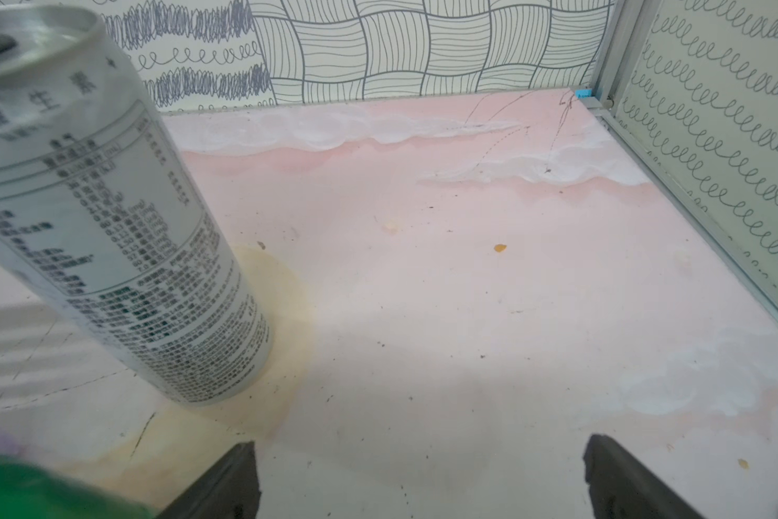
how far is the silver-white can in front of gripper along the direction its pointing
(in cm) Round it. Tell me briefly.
2 cm along the approach axis.
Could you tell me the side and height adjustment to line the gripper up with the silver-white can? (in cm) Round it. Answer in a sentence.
Move the gripper 9 cm left and 7 cm up.
